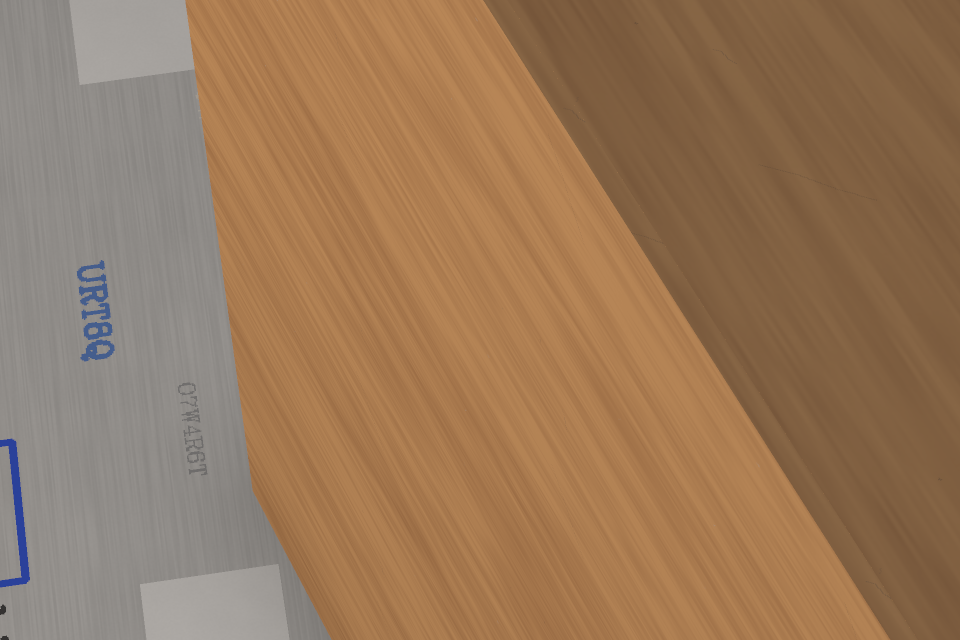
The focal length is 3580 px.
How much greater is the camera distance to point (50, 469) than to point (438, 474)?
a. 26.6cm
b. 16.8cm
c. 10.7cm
a
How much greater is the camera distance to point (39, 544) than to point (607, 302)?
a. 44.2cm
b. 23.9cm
a
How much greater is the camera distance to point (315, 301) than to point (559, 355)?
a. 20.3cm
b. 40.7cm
a
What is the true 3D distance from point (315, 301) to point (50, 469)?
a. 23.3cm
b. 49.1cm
a
